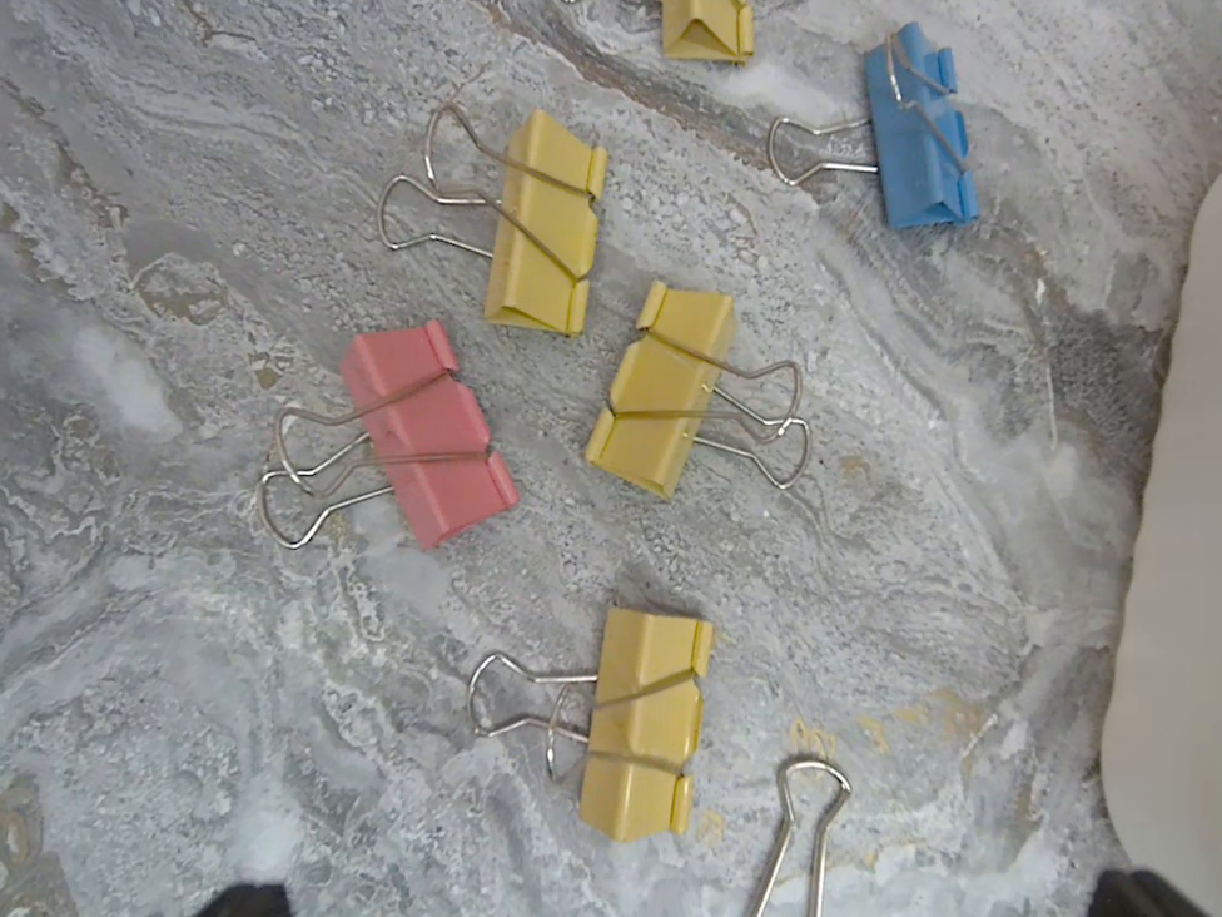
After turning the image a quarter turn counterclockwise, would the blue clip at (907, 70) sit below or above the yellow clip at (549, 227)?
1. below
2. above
2.
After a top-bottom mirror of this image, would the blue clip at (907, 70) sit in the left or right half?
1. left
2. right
2.
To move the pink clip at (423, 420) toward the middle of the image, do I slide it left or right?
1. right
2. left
1.
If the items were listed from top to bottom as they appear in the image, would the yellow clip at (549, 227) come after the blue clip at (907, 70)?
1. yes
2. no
1.
